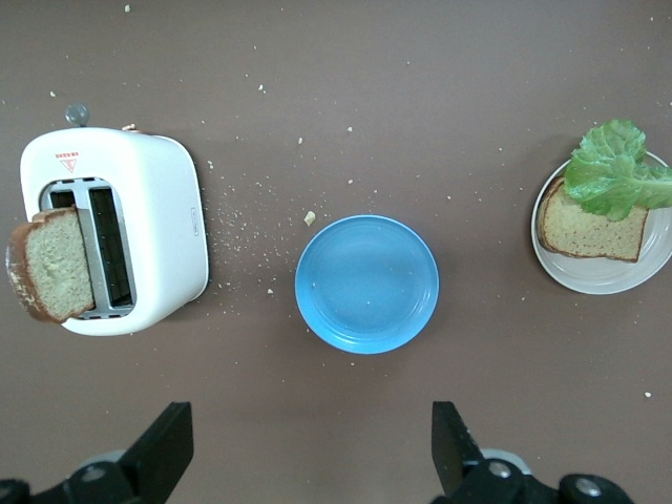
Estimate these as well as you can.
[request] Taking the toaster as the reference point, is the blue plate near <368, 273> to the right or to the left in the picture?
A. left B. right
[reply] B
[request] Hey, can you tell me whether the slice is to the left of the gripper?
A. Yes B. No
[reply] A
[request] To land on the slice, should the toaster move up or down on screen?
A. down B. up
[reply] A
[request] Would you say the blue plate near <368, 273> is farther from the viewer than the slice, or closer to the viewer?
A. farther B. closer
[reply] A
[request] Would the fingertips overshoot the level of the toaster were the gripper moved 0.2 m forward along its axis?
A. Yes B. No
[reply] B
